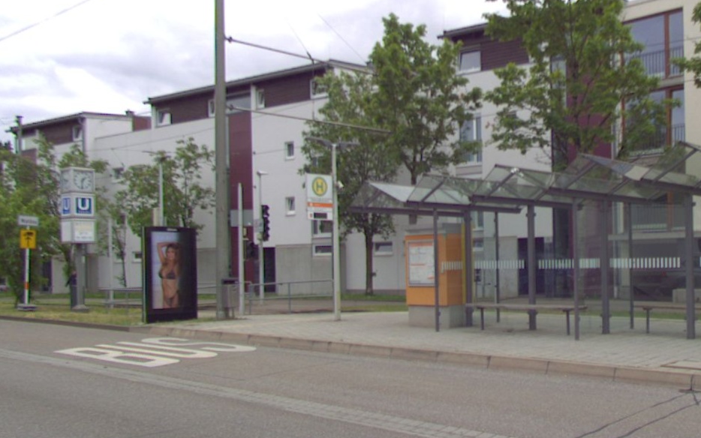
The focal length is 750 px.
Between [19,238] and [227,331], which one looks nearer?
[227,331]

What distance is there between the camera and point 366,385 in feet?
31.5

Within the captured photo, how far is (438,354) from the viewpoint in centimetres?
1096

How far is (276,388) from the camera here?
9915 millimetres

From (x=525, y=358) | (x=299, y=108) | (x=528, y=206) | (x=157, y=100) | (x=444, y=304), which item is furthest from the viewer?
(x=157, y=100)

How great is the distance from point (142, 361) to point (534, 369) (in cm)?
703

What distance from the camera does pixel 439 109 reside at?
23250 millimetres

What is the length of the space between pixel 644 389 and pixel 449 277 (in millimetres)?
6225

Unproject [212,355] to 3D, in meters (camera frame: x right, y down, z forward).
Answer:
(-2.37, 2.34, 13.49)

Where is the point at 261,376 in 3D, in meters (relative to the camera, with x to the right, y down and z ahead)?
(-1.24, 2.19, 10.80)

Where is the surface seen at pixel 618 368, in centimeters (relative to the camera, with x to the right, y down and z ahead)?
(328, 178, 876)

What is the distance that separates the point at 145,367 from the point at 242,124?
29.0 meters

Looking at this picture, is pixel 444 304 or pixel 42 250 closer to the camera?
pixel 444 304

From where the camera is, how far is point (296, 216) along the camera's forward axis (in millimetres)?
37883

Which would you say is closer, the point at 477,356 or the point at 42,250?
the point at 477,356

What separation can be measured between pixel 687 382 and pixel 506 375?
242cm

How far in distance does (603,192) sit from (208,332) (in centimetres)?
857

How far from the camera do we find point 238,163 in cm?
4071

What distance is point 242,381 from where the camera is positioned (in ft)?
34.3

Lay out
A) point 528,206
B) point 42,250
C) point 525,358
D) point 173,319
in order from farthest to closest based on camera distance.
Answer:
1. point 42,250
2. point 173,319
3. point 528,206
4. point 525,358

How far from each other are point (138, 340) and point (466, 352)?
865 cm

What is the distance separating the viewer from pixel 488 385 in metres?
9.06

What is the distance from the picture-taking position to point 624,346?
10489mm
